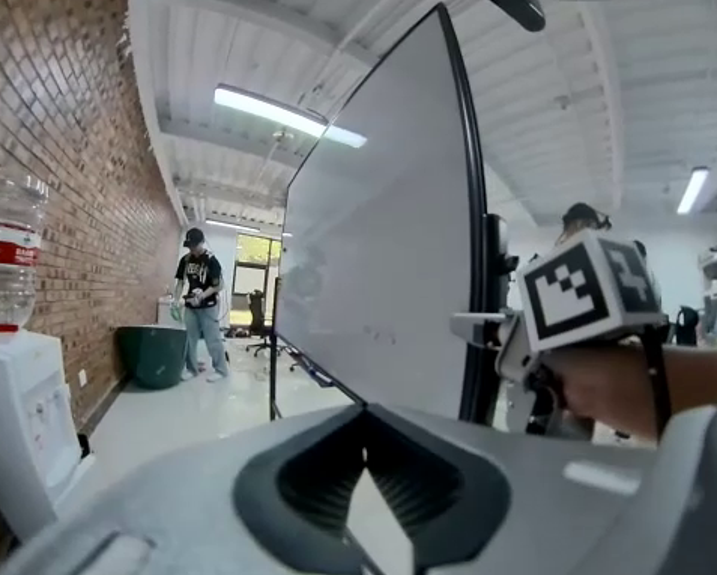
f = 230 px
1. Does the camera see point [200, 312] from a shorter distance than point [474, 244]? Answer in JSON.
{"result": false}
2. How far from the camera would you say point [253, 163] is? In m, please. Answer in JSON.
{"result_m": 2.54}
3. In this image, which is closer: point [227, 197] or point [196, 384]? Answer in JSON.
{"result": "point [196, 384]"}
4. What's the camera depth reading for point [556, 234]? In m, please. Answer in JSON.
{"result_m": 3.01}
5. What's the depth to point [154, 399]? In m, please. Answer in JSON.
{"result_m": 1.32}
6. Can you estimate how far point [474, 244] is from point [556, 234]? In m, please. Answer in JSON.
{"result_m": 4.25}
